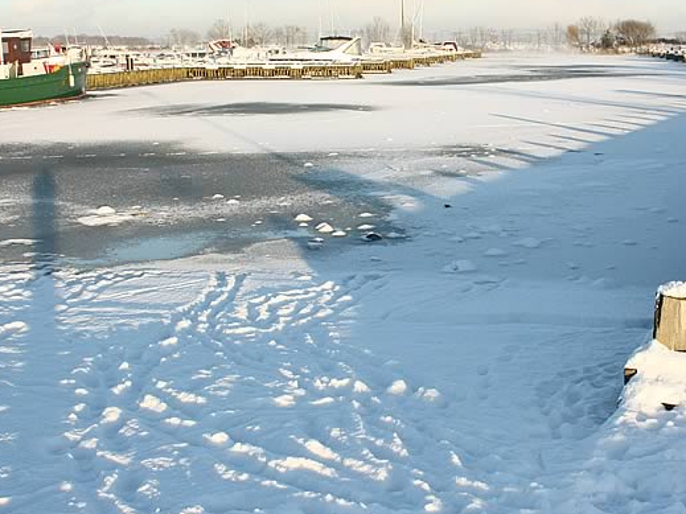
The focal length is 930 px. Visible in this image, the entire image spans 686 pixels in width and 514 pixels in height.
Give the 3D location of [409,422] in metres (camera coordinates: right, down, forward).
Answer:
(0.42, 1.04, 5.90)

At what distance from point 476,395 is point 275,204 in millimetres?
8034

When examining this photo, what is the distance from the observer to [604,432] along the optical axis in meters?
5.20

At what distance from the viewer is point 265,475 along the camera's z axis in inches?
205

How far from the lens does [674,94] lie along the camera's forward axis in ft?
119

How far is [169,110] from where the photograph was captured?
34.1 m

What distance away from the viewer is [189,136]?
24.0m

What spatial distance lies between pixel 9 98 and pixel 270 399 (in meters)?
35.7

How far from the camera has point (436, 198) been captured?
1375cm

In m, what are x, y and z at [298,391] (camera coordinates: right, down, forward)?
(-0.30, 0.92, 6.52)

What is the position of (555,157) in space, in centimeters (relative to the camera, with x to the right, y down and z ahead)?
(416, -194, 1778)

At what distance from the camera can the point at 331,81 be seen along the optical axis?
2236 inches

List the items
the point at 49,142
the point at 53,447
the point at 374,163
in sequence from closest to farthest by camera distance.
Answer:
the point at 53,447, the point at 374,163, the point at 49,142

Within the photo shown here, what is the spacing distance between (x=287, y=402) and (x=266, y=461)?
97 centimetres

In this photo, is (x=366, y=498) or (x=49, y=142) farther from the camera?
(x=49, y=142)

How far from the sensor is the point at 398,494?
191 inches

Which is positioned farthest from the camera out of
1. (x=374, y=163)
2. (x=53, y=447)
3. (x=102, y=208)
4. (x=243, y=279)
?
(x=374, y=163)

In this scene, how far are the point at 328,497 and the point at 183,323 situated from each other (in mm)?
3747

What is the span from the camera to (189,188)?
51.4 feet

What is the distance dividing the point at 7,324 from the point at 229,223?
4581mm

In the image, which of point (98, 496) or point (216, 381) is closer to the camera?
point (98, 496)

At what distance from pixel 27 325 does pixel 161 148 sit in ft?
44.4

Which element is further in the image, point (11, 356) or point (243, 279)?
point (243, 279)
